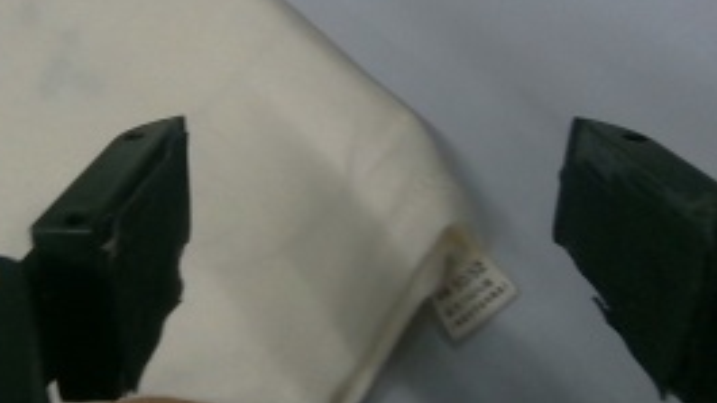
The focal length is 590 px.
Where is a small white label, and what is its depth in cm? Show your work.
Location: (477, 293)
Endpoints: (444, 322), (497, 269)
Size in the image = sqrt((497 - 444)^2 + (322 - 269)^2) = 75 px
True size: about 1.8 cm
Distance = focal length * true size / size in the image = 590 * 1.8 / 75 = 14.2 cm
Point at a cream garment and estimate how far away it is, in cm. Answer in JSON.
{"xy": [14, 17], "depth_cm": 19.8}
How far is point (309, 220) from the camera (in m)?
0.149
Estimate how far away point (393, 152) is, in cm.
15.3
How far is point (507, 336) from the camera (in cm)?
13.0
